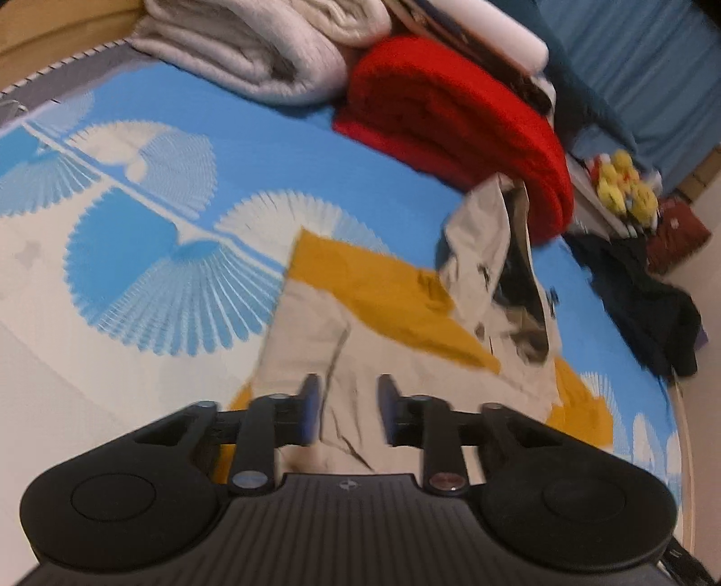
What's the camera's distance to the rolled red blanket at [455, 117] in cm? Format: JSON -> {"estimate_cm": 53.0}
If you measured from the camera, would the point at [347, 121] or the blue-and-white bed sheet at [149, 271] be closer? Format: JSON -> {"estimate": "blue-and-white bed sheet at [149, 271]"}
Quick one: depth of the point at [330, 185] in cm? Format: JSON -> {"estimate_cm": 49.9}
Give me the range from the camera to the point at [343, 122]. Give it in cm. Format: JSON -> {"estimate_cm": 61.9}
how far between the rolled red blanket at [455, 117] and the point at [343, 122]
Give it in cm. Format: JSON -> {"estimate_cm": 22.9}
What's the range from the camera to the point at [182, 176] in cm? Format: JSON -> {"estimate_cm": 37.8}
